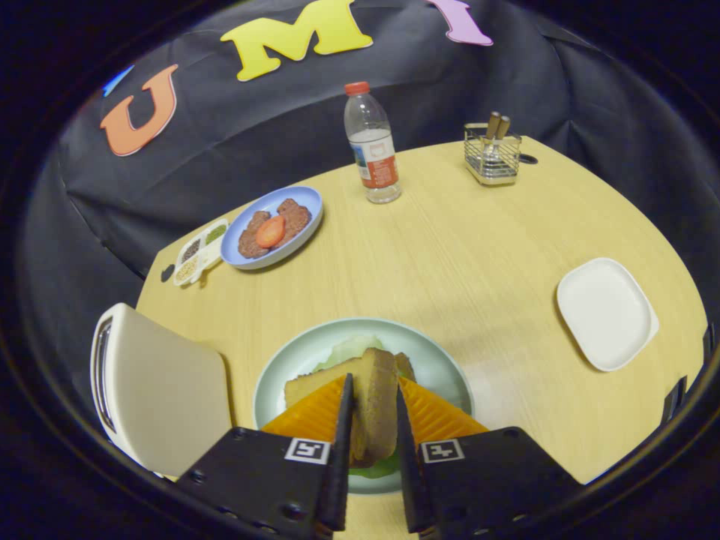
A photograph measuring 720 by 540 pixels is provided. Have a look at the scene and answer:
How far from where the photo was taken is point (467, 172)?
41.7 cm

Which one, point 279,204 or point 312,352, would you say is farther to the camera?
point 279,204

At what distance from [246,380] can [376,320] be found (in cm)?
18.3

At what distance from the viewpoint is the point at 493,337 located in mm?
207

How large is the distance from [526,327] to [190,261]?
0.58m

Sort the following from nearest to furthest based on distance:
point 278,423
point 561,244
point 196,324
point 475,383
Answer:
point 278,423 < point 475,383 < point 561,244 < point 196,324

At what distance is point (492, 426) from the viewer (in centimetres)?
14.3

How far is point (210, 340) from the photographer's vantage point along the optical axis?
0.956ft

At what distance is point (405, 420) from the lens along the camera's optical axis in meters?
0.08

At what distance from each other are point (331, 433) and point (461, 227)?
12.99 inches

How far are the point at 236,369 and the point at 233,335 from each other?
5.7 cm

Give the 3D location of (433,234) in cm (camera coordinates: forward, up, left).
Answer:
(32.7, 5.8, -10.3)

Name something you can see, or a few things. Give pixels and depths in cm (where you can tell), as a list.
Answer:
- desk [460,255]: 29.1 cm
- blue plate [304,206]: 41.8 cm
- cream toaster [159,390]
- small white divided dish [199,253]: 42.4 cm
- white square tray [606,313]
- clear water bottle [372,142]

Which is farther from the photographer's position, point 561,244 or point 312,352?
point 561,244

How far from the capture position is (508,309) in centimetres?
22.3

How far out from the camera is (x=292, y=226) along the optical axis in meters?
0.38

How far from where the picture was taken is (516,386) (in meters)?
0.16

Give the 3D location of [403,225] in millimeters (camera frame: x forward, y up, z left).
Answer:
(353, 77, -65)
